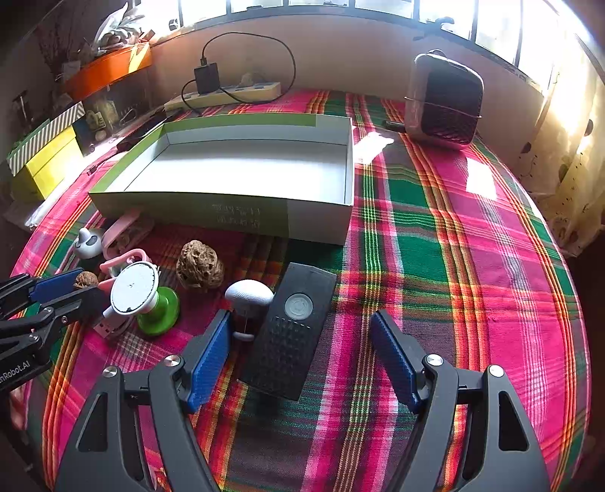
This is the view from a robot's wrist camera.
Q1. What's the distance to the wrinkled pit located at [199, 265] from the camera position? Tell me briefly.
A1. Estimated at 4 inches.

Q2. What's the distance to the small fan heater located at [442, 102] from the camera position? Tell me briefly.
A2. Estimated at 8 inches.

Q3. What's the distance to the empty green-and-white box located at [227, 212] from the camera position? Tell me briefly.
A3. Estimated at 6 inches.

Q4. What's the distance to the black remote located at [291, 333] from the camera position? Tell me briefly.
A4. Estimated at 4 inches.

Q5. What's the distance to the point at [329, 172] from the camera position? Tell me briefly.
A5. Estimated at 8 inches.

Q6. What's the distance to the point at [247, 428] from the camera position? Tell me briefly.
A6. Estimated at 3 inches.

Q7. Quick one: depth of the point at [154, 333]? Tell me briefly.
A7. 4 inches or so.

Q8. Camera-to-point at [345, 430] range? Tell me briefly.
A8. Approximately 3 inches.

